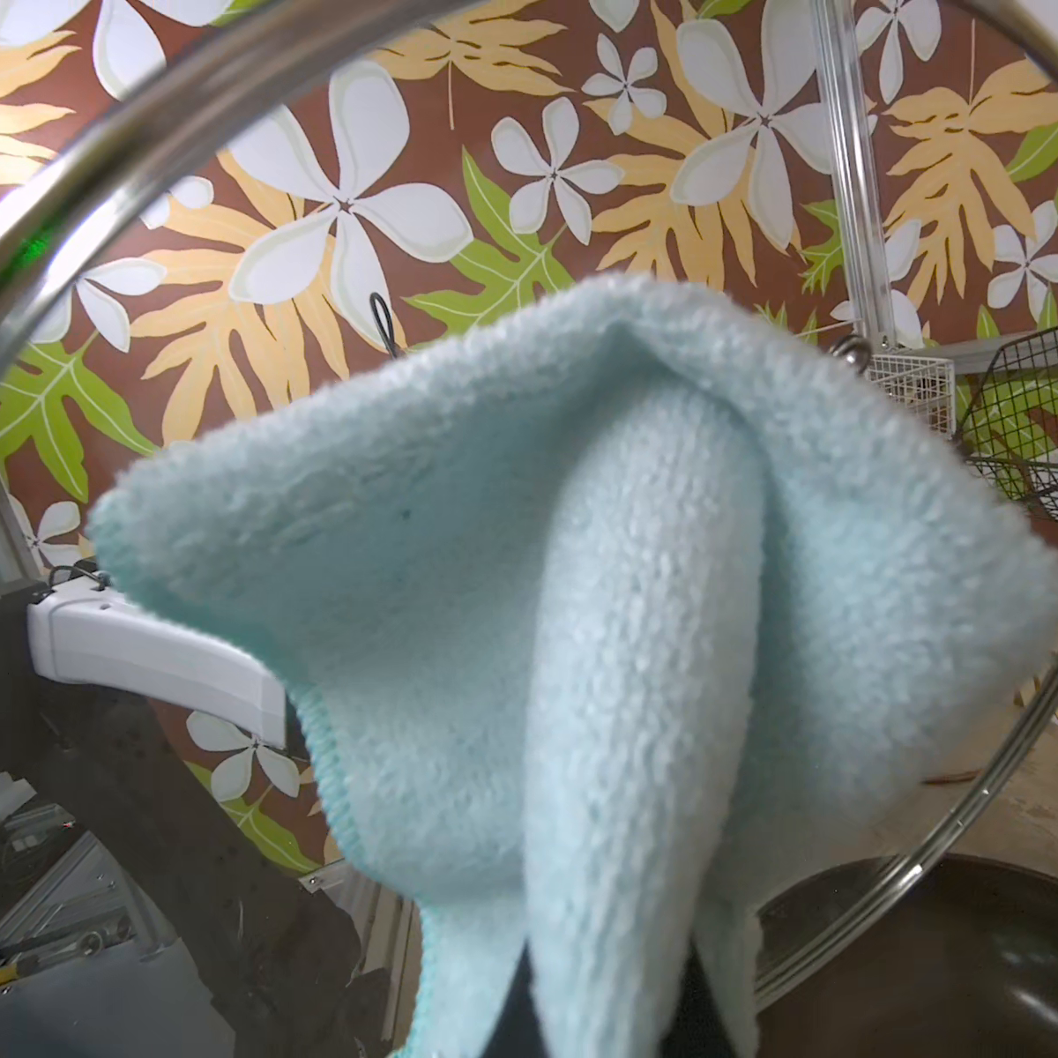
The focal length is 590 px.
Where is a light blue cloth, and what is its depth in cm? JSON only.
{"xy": [636, 600], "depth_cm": 6.6}
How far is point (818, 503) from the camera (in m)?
0.07
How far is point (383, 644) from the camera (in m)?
0.08
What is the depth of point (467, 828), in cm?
8.7
